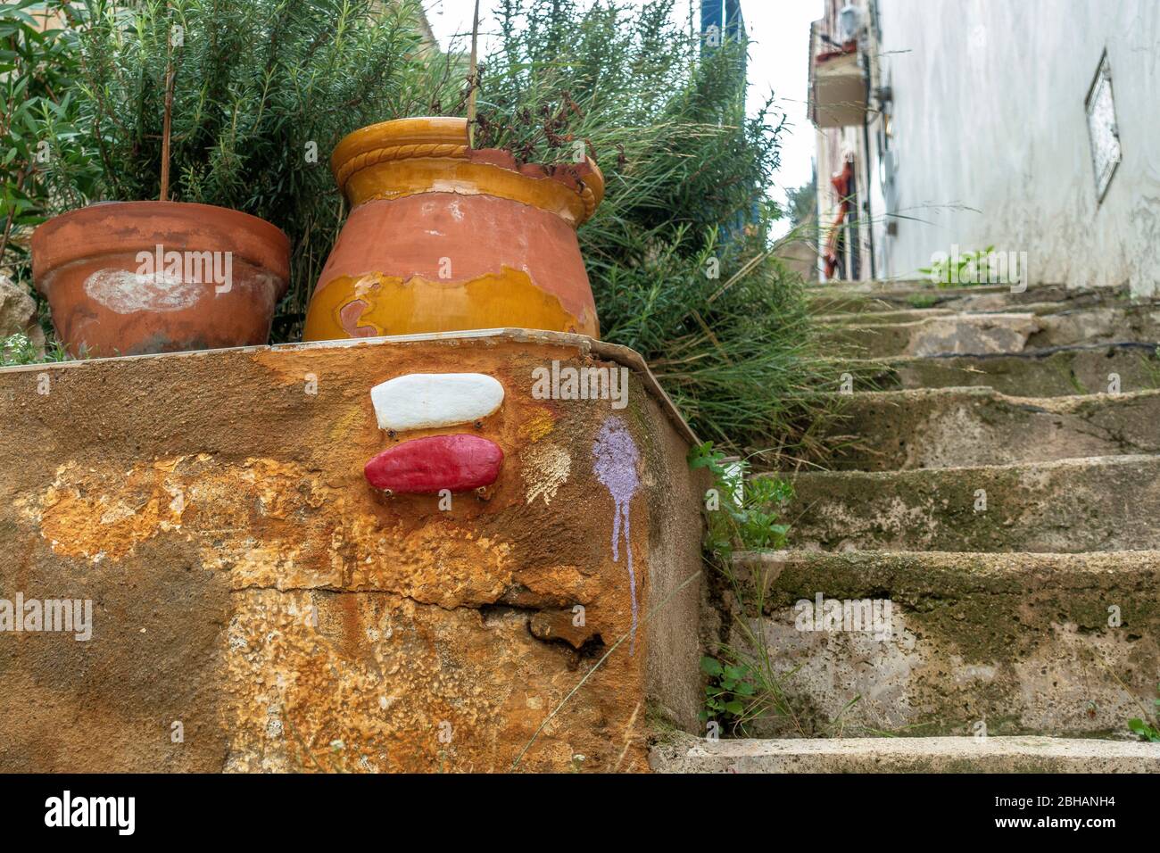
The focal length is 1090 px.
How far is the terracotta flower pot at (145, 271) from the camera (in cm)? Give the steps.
Edges: (33, 282), (289, 263)
Real size: about 39.9 cm
Apparent size = sqrt((289 - 33)^2 + (282 - 263)^2) = 257 px
Distance from the camera = focal length * real size / apparent size = 1090 * 39.9 / 257 = 169.2 cm
